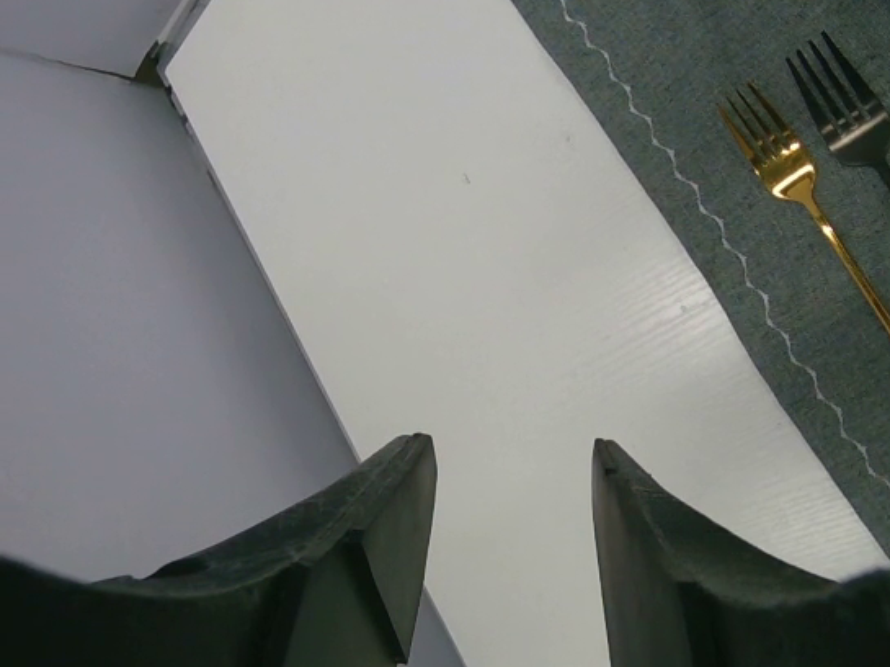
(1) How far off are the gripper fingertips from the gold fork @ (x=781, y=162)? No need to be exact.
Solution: Around 24 centimetres.
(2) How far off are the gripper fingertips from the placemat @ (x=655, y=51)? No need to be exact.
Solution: Around 27 centimetres.
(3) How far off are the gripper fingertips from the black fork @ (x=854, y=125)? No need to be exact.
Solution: Around 25 centimetres.
